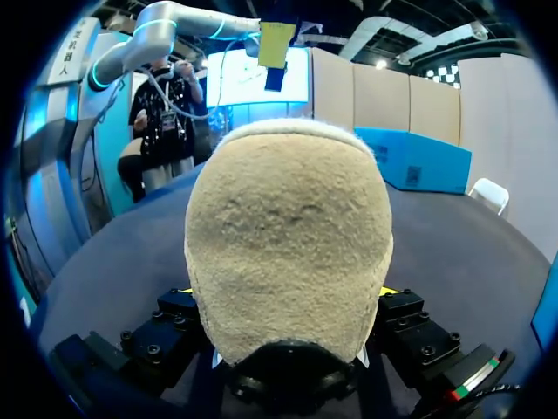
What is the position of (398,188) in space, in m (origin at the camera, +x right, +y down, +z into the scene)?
(0.260, -0.062, 0.387)

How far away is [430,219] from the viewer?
25.3 centimetres

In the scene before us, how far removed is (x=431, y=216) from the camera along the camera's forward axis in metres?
0.26

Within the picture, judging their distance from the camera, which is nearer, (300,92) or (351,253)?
(351,253)

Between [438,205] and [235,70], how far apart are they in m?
2.00

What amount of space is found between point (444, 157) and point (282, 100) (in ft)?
5.52

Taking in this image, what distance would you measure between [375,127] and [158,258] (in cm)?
251.7

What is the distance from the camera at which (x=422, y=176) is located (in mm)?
366

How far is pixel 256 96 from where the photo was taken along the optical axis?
154.8 centimetres

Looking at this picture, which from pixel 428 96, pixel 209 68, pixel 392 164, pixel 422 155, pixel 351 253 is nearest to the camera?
pixel 351 253

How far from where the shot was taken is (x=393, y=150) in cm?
38.8

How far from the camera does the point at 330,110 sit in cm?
180.7

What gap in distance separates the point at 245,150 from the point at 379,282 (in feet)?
0.22

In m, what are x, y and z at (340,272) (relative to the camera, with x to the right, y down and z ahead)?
(0.015, 0.018, 0.054)

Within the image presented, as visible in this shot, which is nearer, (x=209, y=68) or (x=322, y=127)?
(x=322, y=127)

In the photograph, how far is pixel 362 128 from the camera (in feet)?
1.84

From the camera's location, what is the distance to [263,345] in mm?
50

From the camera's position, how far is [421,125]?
1.82m

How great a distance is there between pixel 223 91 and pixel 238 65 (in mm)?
318

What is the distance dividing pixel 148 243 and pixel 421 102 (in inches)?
114.78

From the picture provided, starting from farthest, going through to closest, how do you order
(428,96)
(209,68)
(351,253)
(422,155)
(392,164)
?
(428,96) > (209,68) > (392,164) > (422,155) > (351,253)

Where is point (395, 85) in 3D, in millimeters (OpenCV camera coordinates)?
(1383, -1711, 1702)

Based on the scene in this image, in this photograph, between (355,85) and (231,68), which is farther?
(355,85)
